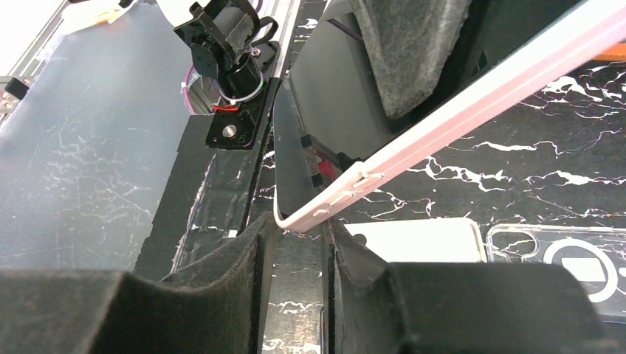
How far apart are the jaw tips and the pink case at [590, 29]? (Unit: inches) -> About 4.8 inches
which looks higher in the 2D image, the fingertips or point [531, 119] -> Point [531, 119]
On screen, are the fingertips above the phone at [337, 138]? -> No
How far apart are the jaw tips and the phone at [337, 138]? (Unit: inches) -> About 2.3 inches
